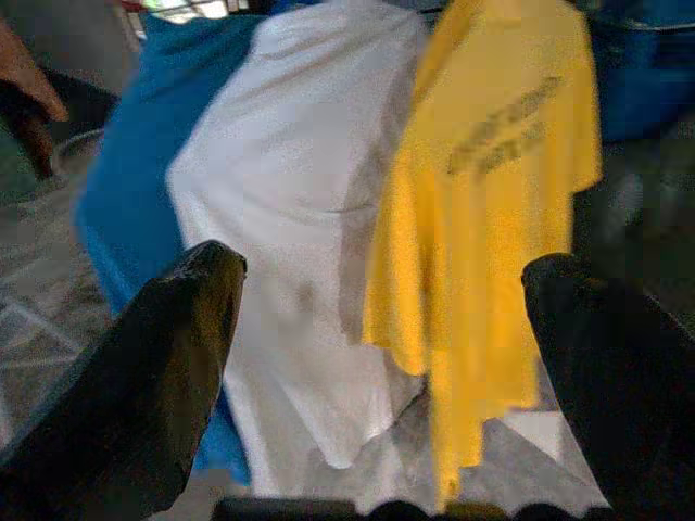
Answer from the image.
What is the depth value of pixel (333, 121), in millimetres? 476 millimeters
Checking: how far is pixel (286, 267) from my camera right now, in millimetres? 485 millimeters
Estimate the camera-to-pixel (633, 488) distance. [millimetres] 68 millimeters
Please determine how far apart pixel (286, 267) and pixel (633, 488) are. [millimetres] 432 millimeters
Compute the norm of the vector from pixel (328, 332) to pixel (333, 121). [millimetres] 253 millimeters
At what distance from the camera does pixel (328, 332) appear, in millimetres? 552 millimeters
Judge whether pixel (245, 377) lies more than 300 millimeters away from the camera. Yes
